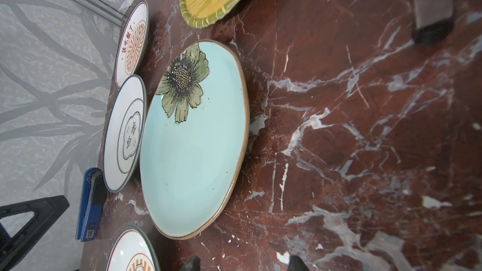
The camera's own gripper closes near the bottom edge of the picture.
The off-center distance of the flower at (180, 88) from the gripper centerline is 8 cm left.
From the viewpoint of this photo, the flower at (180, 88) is 26 cm away.
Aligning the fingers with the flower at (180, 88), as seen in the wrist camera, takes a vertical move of 4 cm up.
